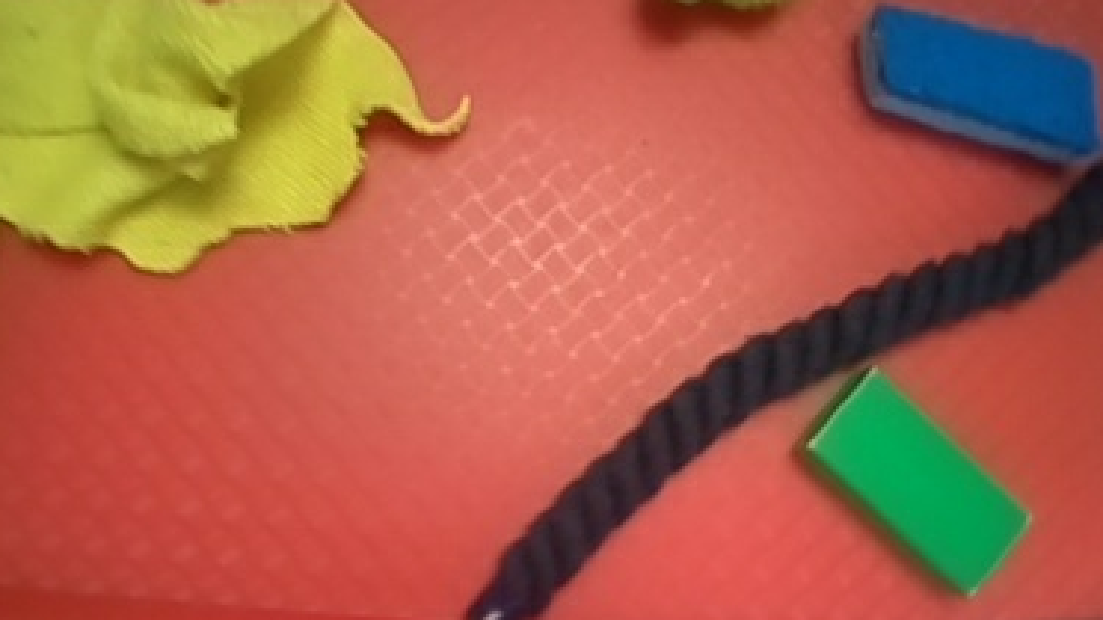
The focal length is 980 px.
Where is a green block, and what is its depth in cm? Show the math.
Position in the image: (914, 485)
Endpoints: (833, 407), (1002, 561)
Apparent size = sqrt((1002 - 833)^2 + (561 - 407)^2) = 229 px
Actual size ≈ 6.3 cm
Depth = focal length * actual size / apparent size = 980 * 6.3 / 229 = 27.0 cm
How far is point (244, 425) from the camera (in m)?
0.25
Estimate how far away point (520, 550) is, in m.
0.25
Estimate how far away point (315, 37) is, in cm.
25.1
